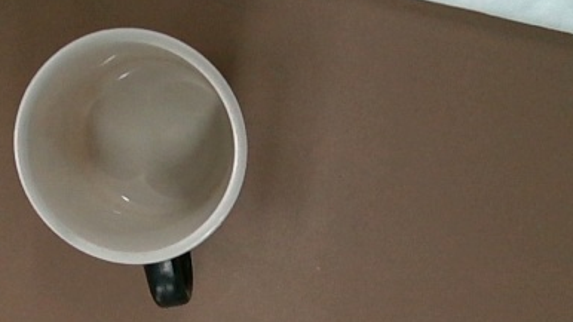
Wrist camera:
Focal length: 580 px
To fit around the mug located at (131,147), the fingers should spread 10 centimetres.
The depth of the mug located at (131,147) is 32 centimetres.
